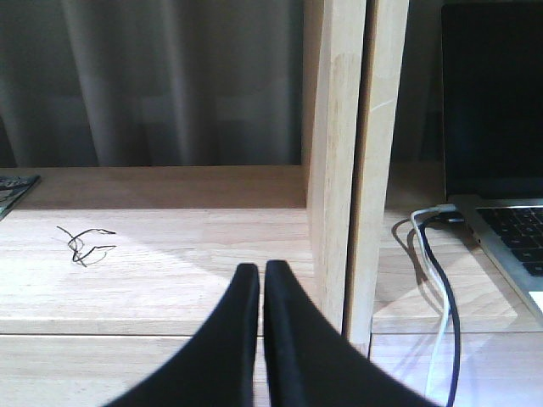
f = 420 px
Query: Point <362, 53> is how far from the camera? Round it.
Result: About 25 centimeters from the camera.
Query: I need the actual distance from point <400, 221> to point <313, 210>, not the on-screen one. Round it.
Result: It comes to 13 centimeters.
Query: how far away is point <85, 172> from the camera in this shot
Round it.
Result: The depth is 59 centimeters.
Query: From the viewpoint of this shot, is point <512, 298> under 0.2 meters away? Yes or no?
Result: No
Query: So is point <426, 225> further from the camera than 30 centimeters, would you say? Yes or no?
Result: Yes
